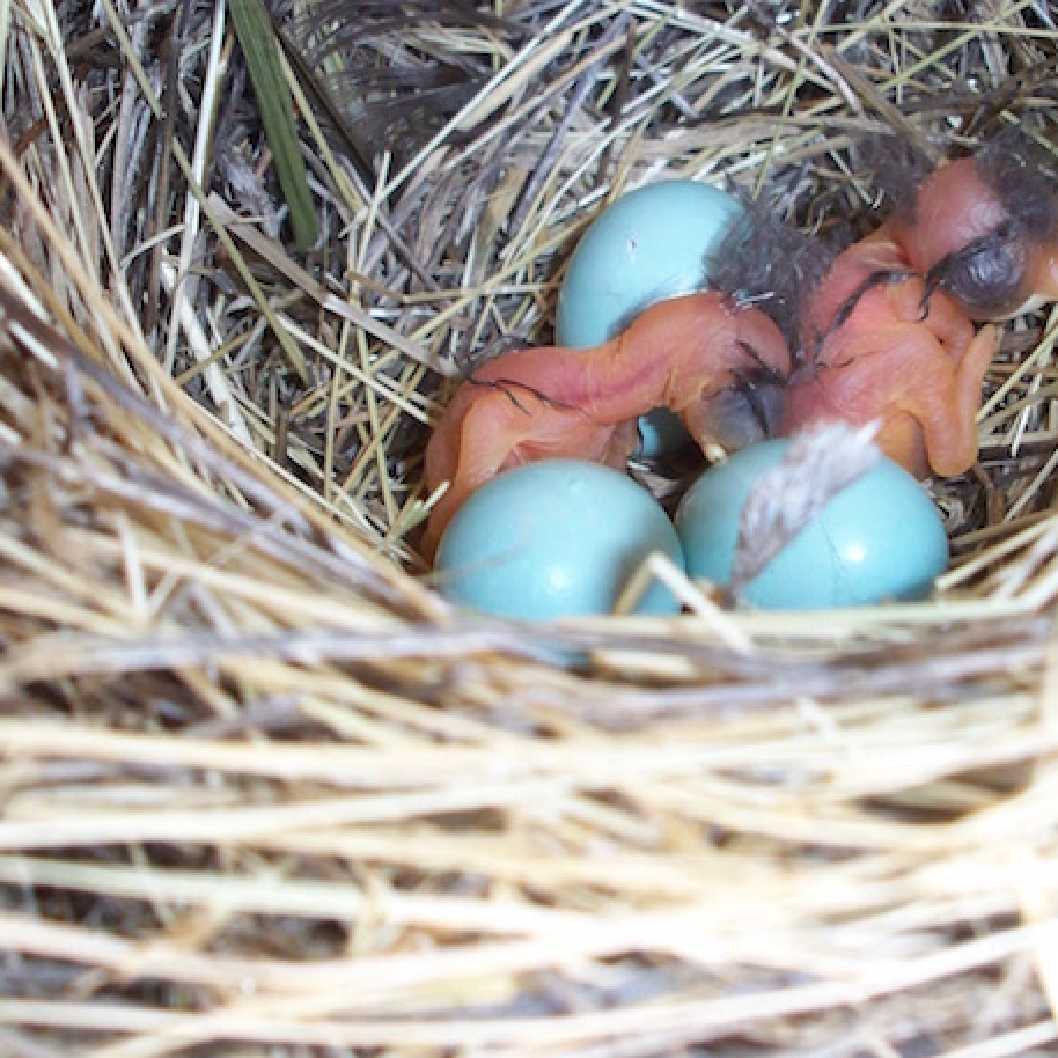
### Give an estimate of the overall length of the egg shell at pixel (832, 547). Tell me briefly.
It measures roughly 1.9 cm.

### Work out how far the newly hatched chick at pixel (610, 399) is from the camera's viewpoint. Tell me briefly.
Estimated at 16.3 cm.

